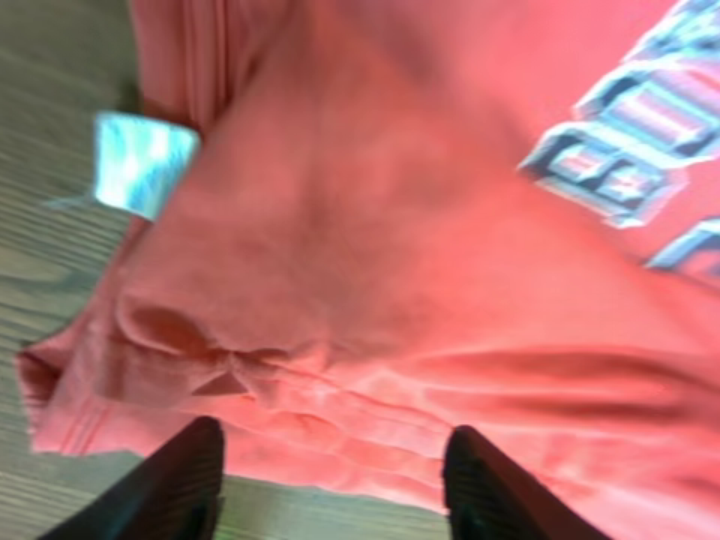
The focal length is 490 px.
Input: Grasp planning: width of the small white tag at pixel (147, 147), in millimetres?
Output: 24 millimetres
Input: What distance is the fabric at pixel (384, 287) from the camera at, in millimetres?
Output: 165 millimetres
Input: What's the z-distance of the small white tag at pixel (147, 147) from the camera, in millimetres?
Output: 141 millimetres
